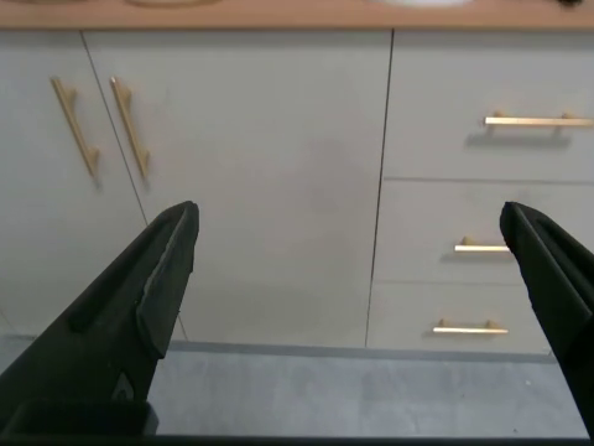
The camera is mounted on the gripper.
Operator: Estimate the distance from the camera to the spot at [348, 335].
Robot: About 80cm.
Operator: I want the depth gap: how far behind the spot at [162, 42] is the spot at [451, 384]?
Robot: About 35cm.
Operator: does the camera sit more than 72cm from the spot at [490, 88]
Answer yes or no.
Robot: No.
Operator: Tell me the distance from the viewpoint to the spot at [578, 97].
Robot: About 49cm.
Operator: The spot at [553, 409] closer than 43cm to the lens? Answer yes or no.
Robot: No.
